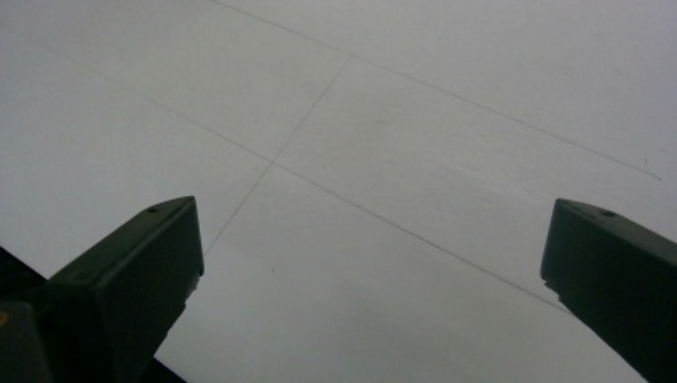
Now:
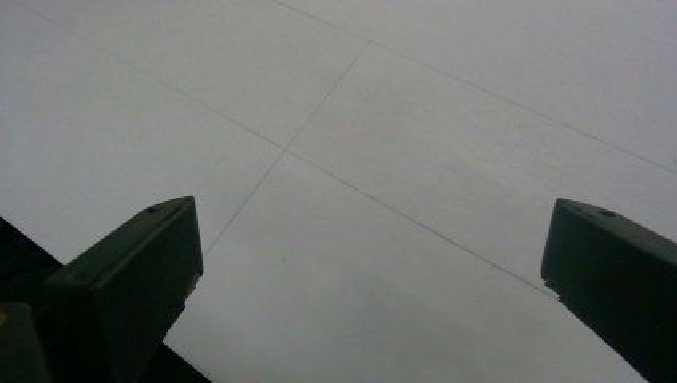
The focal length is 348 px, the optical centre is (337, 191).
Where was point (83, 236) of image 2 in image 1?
[73, 253]
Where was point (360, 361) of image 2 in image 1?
[350, 367]
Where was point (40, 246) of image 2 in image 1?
[29, 265]
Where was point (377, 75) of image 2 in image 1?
[361, 88]
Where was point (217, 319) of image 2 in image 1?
[209, 331]
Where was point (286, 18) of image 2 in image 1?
[271, 34]
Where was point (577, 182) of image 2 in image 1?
[555, 185]
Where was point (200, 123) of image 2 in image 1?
[188, 138]
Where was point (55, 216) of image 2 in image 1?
[43, 234]
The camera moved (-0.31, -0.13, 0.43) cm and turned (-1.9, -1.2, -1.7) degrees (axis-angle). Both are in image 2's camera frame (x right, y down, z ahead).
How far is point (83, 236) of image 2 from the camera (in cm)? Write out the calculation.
Match in image 1: (73, 253)
Lens distortion: small
Without the rotation = (73, 253) rotated by (1.9, 1.2, 1.7) degrees = (84, 233)
Shift in y = 233 - 236 = -3 px, too small to triangulate
Estimated depth ≈ 17.6 cm
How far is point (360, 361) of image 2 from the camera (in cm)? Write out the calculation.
Match in image 1: (350, 367)
Lens distortion: small
Without the rotation = (350, 367) rotated by (1.9, 1.2, 1.7) degrees = (352, 353)
Shift in x = 352 - 360 = -8 px, too small to triangulate
Estimated depth ≈ 15.2 cm
